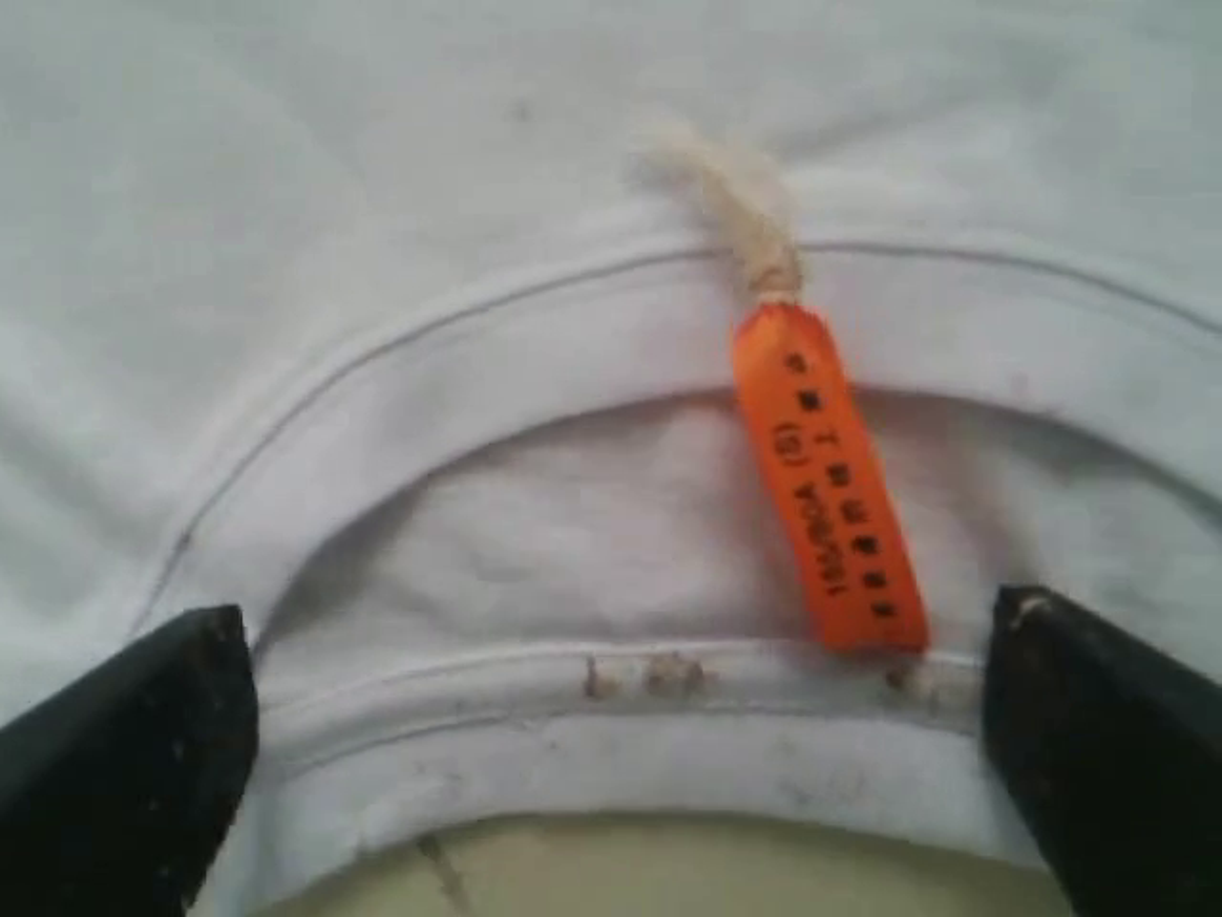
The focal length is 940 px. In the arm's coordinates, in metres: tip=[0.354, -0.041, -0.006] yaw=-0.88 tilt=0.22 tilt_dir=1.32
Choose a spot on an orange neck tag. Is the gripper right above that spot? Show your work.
Orange neck tag: pixel (827, 478)
Going straight down, the gripper lands at: (624, 653)
Error right in the image ≈ 0.024 m
Error up in the image ≈ 0.026 m
Image right, in the arm's axes = (cos(yaw), sin(yaw)) = (cos(-0.88), sin(-0.88)) = (0.637, -0.771)
Image up, in the arm's axes = (-sin(yaw), cos(yaw)) = (0.771, 0.637)
Move = error right × image right + error up × image up = 0.024 × (0.637, -0.771) + 0.026 × (0.771, 0.637) = (0.035, -0.002) m
New position = tip + move = (0.354, -0.041) + (0.035, -0.002) = (0.389, -0.043) m
Length of the move = √(0.035² + (-0.002)²) = 0.035 m
Lined up (within 0.02 m)? 0.035 ≥ 0.02, so no
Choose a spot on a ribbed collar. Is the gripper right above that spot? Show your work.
Ribbed collar: pixel (573, 746)
Going straight down, the gripper lands at: (624, 653)
Error right in the image ≈ -0.007 m
Error up in the image ≈ -0.013 m
Image right, in the arm's axes = (cos(yaw), sin(yaw)) = (cos(-0.88), sin(-0.88)) = (0.637, -0.771)
Image up, in the arm's axes = (-sin(yaw), cos(yaw)) = (0.771, 0.637)
Move = error right × image right + error up × image up = -0.007 × (0.637, -0.771) + (-0.013) × (0.771, 0.637) = (-0.014, -0.003) m
New position = tip + move = (0.354, -0.041) + (-0.014, -0.003) = (0.340, -0.044) m
Length of the move = √((-0.014)² + (-0.003)²) = 0.014 m
Lined up (within 0.02 m)? 0.014 < 0.02, so yes
